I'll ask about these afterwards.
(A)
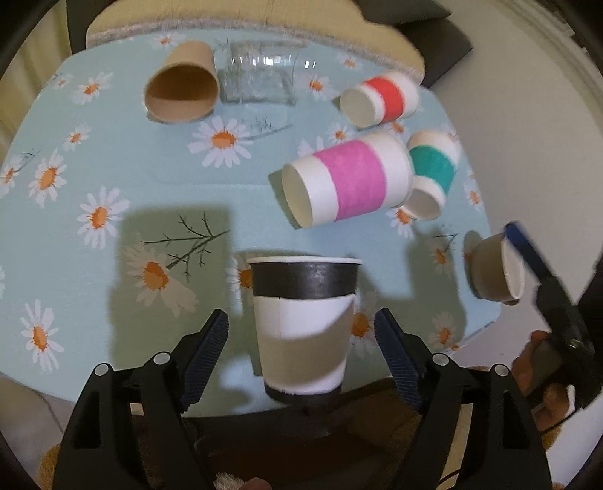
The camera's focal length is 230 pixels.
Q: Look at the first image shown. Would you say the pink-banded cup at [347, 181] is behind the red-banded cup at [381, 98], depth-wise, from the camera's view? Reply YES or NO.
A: NO
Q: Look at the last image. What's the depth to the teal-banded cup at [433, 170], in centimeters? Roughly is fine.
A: 20
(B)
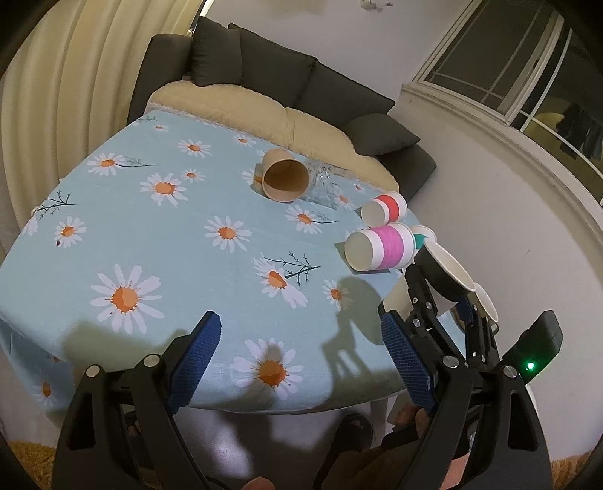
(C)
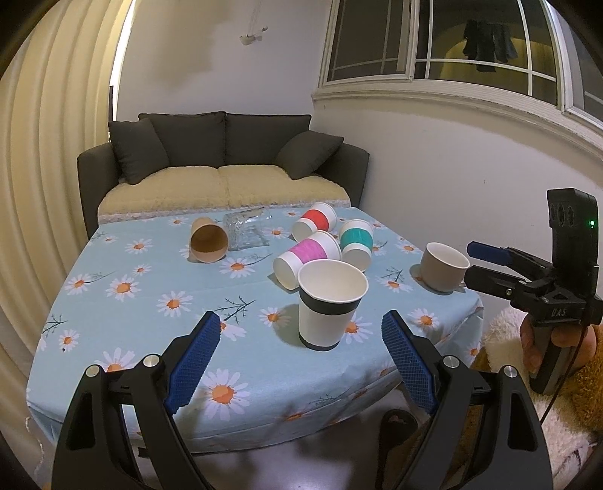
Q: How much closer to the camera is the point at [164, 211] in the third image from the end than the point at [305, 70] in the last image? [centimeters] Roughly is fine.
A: 111
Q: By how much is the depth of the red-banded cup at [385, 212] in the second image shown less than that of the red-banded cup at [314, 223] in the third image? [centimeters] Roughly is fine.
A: 6
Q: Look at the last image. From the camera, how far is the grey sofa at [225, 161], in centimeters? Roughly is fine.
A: 126
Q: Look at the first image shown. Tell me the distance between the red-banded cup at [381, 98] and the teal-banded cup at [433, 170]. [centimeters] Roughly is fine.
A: 10
